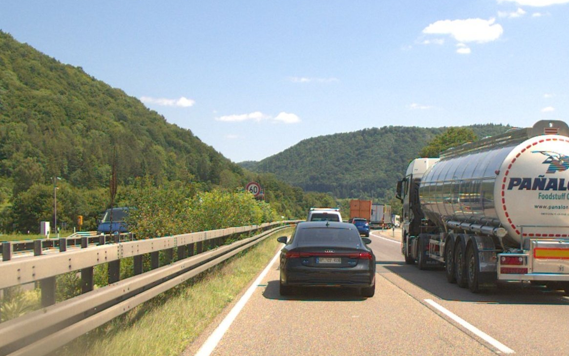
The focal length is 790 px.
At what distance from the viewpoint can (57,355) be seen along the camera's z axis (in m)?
6.65

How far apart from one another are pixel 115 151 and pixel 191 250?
137 inches

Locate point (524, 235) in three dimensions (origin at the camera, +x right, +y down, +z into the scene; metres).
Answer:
(4.59, 1.05, 14.81)

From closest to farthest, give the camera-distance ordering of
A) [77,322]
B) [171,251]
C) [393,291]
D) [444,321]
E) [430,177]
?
[77,322]
[444,321]
[171,251]
[393,291]
[430,177]

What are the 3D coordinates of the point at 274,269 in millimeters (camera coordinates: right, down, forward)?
(-289, 2510, 22693)

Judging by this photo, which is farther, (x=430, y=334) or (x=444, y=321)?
(x=444, y=321)

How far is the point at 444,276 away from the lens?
20619 millimetres

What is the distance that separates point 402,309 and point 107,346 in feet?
21.1

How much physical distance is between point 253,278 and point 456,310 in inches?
279

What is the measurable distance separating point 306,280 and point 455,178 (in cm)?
680

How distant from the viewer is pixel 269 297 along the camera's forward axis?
1485cm

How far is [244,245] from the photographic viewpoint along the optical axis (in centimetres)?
2574

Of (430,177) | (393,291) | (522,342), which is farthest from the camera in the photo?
(430,177)

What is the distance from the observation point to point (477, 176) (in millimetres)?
17063

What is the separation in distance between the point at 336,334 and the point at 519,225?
19.7ft

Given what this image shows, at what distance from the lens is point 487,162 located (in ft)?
55.3

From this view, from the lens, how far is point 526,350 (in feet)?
29.6

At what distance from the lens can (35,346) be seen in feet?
18.9

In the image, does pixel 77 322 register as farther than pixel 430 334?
No

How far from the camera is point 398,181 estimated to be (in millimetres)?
28592

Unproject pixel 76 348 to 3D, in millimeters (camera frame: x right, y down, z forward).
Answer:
(-1910, 1491, 7314)

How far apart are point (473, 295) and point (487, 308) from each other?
218cm
